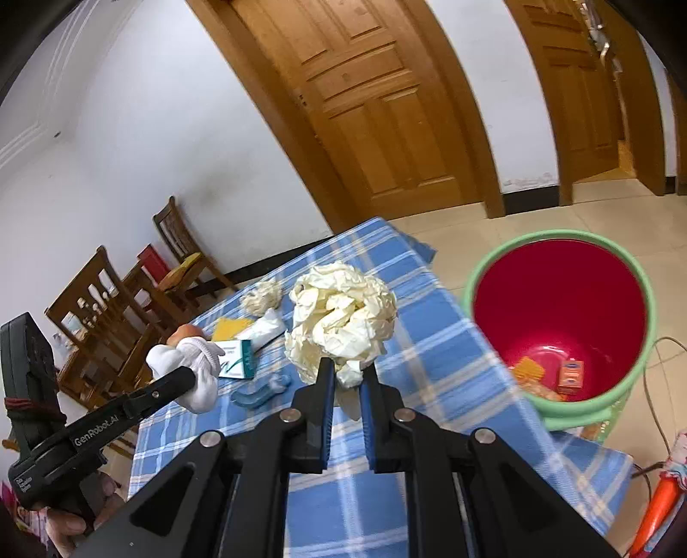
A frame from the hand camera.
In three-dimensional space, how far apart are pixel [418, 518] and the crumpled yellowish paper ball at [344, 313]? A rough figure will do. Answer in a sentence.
A string stretched from pixel [418, 518] to the crumpled yellowish paper ball at [344, 313] would measure 3 inches.

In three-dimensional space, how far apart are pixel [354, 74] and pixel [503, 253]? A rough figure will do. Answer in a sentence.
A string stretched from pixel [354, 74] to pixel [503, 253] would measure 52 inches.

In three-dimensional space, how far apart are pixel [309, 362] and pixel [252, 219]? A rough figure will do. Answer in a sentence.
A string stretched from pixel [309, 362] to pixel [252, 219] would measure 66 inches.

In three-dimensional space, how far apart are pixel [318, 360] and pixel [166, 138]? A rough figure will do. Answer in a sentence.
A string stretched from pixel [318, 360] to pixel [166, 138] would measure 75 inches.

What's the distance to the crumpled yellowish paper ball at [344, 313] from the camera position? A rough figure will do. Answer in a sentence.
In camera coordinates, the crumpled yellowish paper ball at [344, 313] has a depth of 4 inches.

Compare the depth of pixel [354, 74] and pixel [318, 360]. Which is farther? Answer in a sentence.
Between pixel [354, 74] and pixel [318, 360], the one lying at greater depth is pixel [354, 74].

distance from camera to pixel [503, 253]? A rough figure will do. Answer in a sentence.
The camera sees pixel [503, 253] at a depth of 12 inches.

